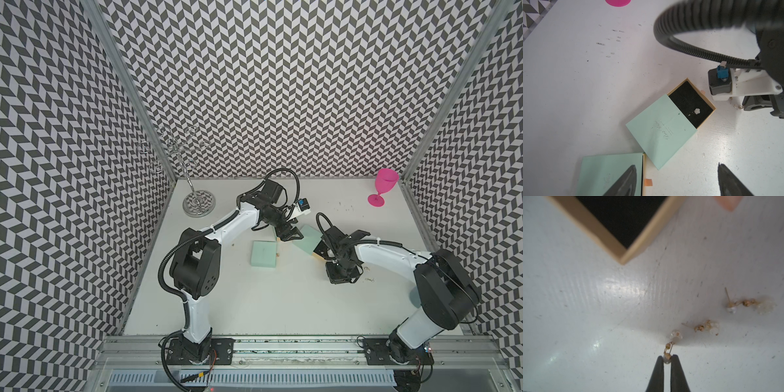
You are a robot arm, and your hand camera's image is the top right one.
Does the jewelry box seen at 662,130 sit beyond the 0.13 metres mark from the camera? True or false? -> true
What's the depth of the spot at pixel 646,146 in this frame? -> 0.181 metres
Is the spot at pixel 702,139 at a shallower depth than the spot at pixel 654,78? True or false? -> true
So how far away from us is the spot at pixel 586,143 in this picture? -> 0.226 metres
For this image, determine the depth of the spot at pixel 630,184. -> 0.079 metres
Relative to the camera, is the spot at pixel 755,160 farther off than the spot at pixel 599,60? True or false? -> false
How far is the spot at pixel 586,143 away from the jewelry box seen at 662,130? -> 0.149 metres
